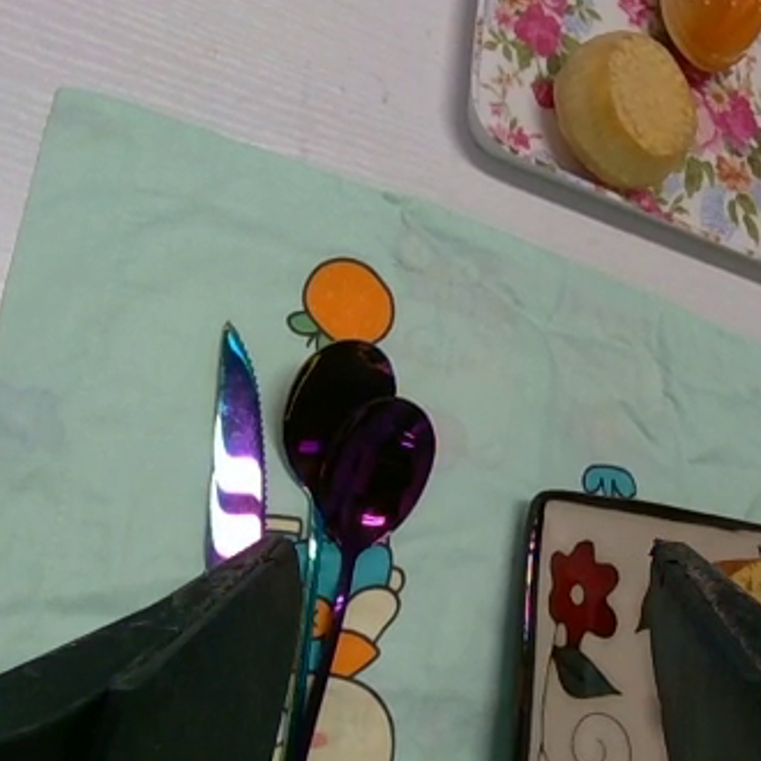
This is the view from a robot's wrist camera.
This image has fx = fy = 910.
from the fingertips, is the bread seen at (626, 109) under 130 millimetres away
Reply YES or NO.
NO
